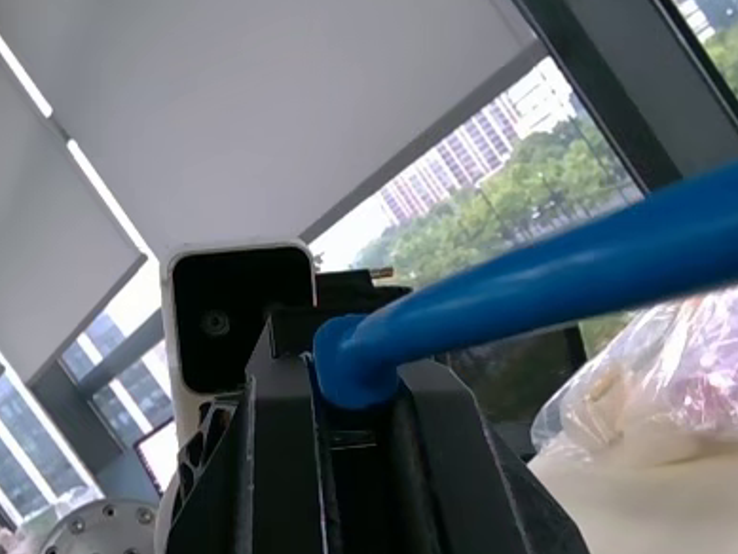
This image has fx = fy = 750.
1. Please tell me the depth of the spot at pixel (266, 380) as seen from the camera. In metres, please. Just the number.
0.079
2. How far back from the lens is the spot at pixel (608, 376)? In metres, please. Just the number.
0.605
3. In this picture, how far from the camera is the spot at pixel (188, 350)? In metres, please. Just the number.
0.205
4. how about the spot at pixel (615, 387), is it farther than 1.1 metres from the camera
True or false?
False.
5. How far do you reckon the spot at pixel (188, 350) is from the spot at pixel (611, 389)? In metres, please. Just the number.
0.459
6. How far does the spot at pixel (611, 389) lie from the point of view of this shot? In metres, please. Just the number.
0.593
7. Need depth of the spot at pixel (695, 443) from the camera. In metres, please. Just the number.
0.530
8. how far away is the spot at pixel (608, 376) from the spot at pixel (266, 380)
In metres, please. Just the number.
0.566
